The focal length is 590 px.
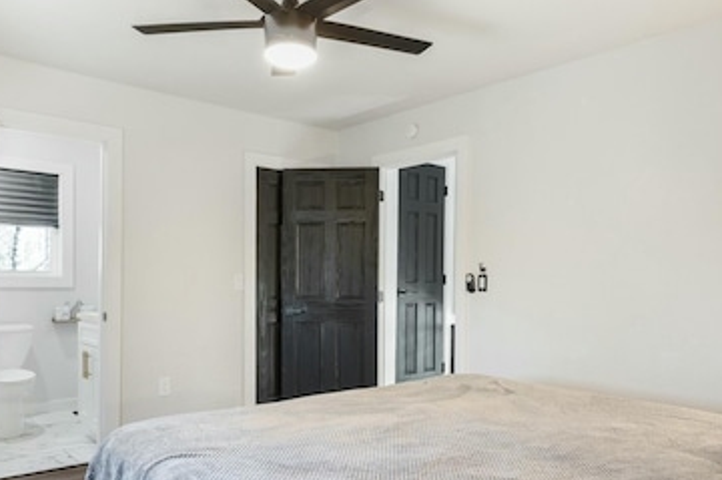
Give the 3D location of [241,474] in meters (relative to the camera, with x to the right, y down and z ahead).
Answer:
(-0.30, 0.60, 1.45)

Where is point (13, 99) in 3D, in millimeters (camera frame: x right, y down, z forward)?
(-2125, -848, 3621)

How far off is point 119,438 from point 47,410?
4.01 metres

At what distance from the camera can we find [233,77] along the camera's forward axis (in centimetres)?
391

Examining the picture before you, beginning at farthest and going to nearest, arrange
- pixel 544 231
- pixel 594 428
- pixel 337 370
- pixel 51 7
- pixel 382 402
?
pixel 337 370
pixel 544 231
pixel 51 7
pixel 382 402
pixel 594 428

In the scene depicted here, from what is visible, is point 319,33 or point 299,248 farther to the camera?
point 299,248

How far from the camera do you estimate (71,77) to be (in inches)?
152

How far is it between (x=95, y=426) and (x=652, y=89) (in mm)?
4179

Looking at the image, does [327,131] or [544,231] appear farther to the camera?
[327,131]

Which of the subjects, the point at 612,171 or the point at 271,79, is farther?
the point at 271,79

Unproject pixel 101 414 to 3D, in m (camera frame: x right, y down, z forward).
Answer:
(-1.74, 1.17, 3.82)

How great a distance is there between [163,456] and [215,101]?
131 inches

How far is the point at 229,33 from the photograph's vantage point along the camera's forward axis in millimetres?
3181

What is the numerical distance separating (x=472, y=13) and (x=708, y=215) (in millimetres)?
1538

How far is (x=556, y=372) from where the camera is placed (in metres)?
3.48

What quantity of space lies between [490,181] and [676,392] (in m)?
1.71

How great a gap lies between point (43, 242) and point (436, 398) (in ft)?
14.7

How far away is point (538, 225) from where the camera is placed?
12.0 feet

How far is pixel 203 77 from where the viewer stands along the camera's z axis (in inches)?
154

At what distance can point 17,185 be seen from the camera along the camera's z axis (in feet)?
17.1

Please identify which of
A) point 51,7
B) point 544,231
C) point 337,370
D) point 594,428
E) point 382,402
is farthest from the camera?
point 337,370

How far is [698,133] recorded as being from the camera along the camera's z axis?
9.80 feet

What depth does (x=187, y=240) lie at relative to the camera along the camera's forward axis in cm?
437
